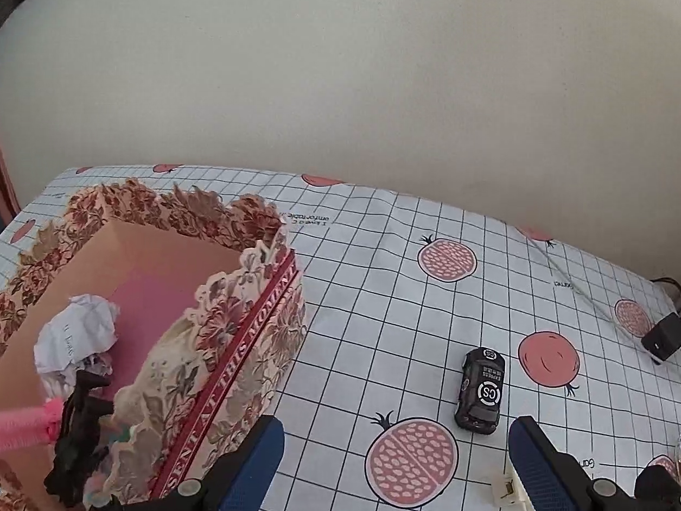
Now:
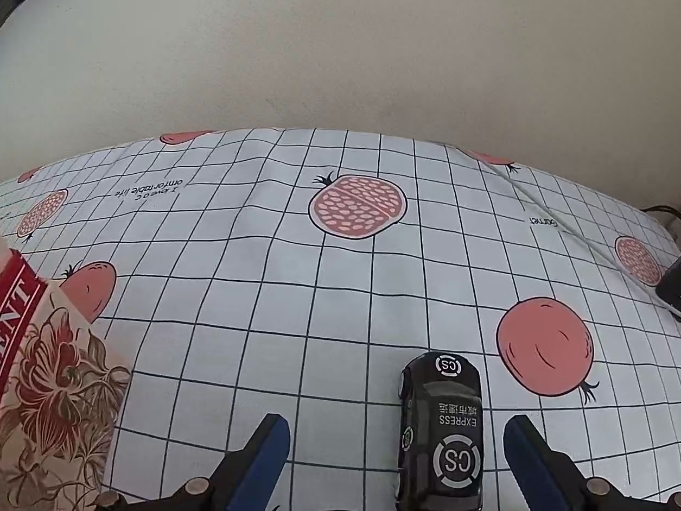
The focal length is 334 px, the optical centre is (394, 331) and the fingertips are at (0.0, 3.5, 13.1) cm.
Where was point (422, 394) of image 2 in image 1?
[475, 363]
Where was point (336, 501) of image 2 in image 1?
[423, 413]
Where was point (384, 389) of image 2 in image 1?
[455, 363]
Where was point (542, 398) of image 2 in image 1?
[540, 386]
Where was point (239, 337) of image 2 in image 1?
[377, 324]
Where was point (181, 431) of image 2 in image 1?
[340, 367]
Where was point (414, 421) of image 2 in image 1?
[469, 375]
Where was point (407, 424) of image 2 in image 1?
[465, 378]
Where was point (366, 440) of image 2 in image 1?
[442, 386]
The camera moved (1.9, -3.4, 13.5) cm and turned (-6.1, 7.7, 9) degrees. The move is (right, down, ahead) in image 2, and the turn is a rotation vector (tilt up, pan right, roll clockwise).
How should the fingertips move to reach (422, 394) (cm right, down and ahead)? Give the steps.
Same point in image 1: (475, 363)
Lens distortion: small
Without the rotation = (475, 363) rotated by (6.1, -7.7, -9) degrees = (430, 318)
Parallax in y = 318 − 394 = -76 px
Pixels from centre = 318 − 331 = -13 px
Depth = (focal length × move down − pixels from centre × move ahead) / parallax = (334 × (-3.4) − (-13) × 13.5) / (-76) = (-1135.6 − (-175.5)) / (-76) = -960.1 / (-76) = 12.6 cm
Right of the camera = (x − centre x) × depth / focal length = (422 − 394) × 12.6 / 334 = 1.1 cm
Down from the camera = (y − centre y) × depth / focal length = (394 − 331) × 12.6 / 334 = 2.4 cm
From the fingertips = (right, down, depth) − fingertips = (1.1, 2.4, 12.6) − (0.0, 3.5, 13.1) = (1.1, -1.1, -0.5) cm
Between the fingers? maybe
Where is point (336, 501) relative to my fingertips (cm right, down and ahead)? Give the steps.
Same point in image 1: (423, 413)
Lens distortion: too large to triangulate
Depth ≈ 12.0 cm
Right of the camera ≈ -2.3 cm
Down from the camera ≈ 6.8 cm
From the fingertips = (right, down, depth) − fingertips = (-2.3, 6.8, 12.0) − (0.0, 3.5, 13.1) = (-2.3, 3.3, -1.1) cm
Between the fingers? no
